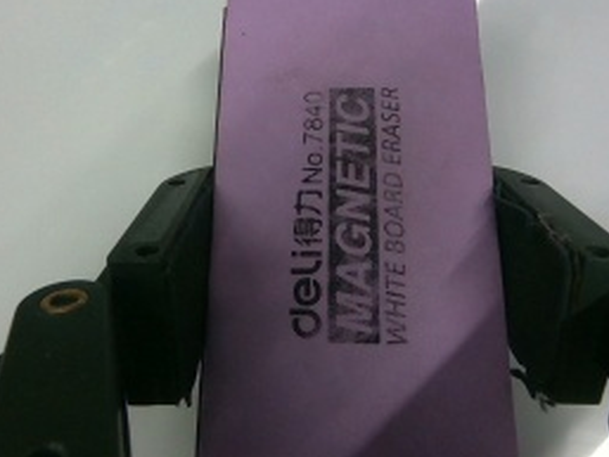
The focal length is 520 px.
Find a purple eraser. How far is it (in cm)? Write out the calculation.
Position in the image: (356, 380)
Edges: (216, 211), (491, 211)
Size in the image = 491 - 216 = 275 px
True size ~ 4.4 cm
Depth = focal length * true size / size in the image = 520 * 4.4 / 275 = 8.3 cm
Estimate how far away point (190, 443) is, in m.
0.108
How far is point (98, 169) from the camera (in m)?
0.138
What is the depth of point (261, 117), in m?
0.089
